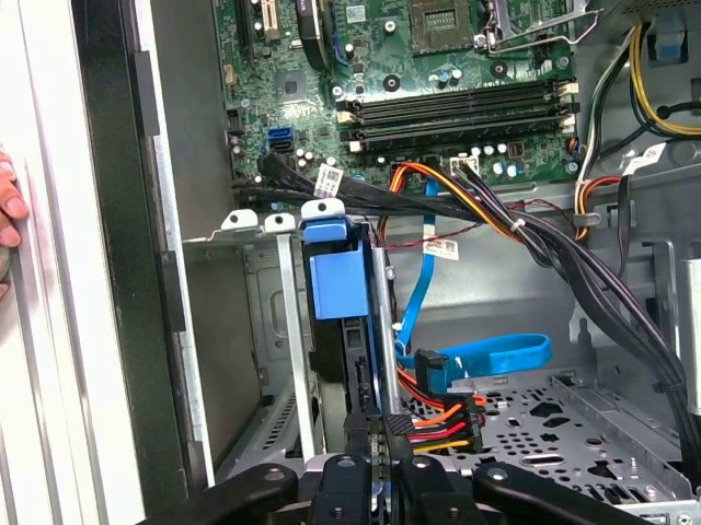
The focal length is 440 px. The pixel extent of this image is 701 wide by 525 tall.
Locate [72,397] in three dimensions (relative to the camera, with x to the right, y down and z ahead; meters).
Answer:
(-0.227, 0.107, 0.355)

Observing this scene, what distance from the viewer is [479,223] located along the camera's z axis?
0.269m

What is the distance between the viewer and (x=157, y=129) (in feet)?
0.539

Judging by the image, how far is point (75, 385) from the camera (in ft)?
1.161

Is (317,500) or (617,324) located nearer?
(317,500)

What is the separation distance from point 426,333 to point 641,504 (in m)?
0.181

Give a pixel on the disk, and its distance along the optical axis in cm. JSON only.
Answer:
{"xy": [334, 275], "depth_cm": 17.5}

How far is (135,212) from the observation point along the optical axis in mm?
161

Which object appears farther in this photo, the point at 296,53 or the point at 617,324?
the point at 296,53

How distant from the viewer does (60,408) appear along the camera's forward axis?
0.356 meters

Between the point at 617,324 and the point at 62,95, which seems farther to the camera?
the point at 62,95

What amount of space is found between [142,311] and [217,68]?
0.213 m

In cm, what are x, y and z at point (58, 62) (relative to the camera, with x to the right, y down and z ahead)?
(-22.8, -16.2, 33.9)

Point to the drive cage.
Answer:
(287, 329)

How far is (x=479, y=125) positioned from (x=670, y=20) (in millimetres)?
155

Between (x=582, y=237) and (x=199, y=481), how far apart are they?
0.846ft

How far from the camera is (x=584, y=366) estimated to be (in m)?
0.326

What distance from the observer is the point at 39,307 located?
1.154 ft

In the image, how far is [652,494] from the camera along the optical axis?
0.604ft
